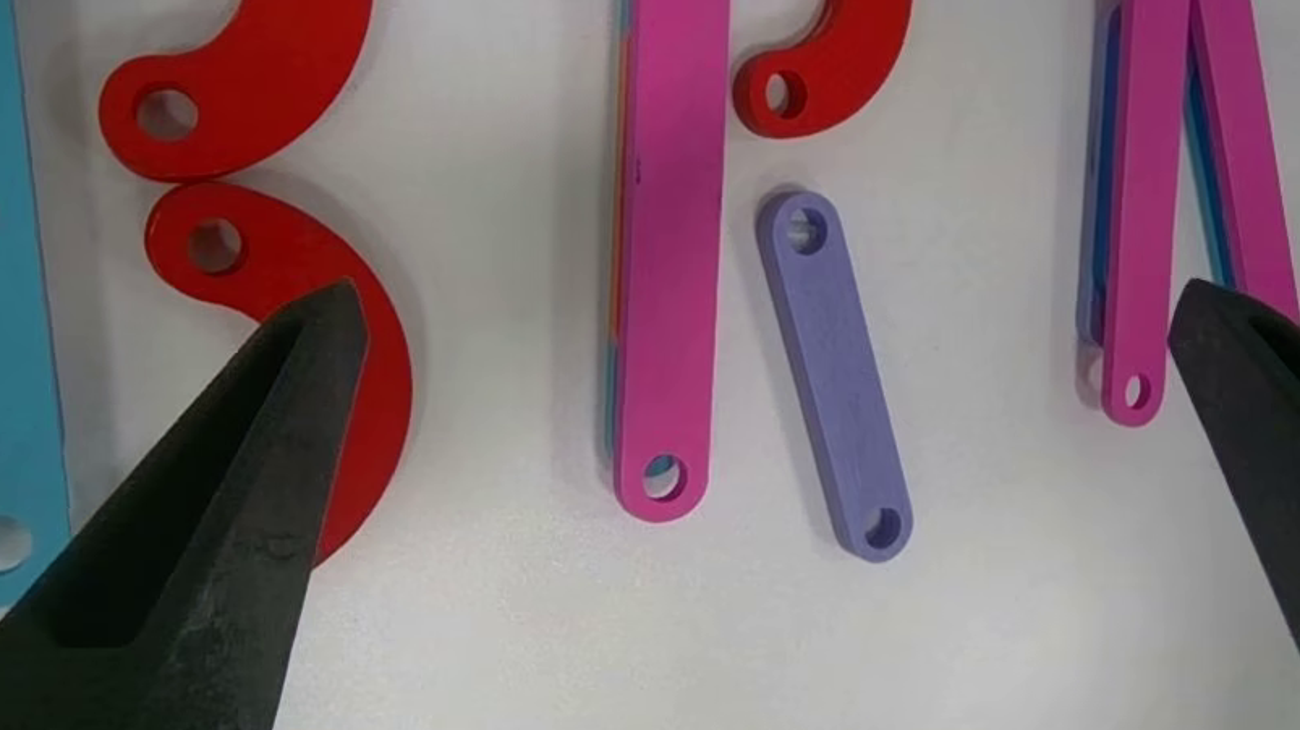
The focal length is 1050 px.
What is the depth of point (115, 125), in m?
0.16
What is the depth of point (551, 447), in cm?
21.0
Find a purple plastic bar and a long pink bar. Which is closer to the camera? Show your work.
Purple plastic bar: at (802, 233), depth ≈ 22.8 cm
Long pink bar: at (1226, 31), depth ≈ 26.9 cm
Depths: 22.8 < 26.9
Closer: purple plastic bar
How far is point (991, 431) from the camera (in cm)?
26.2
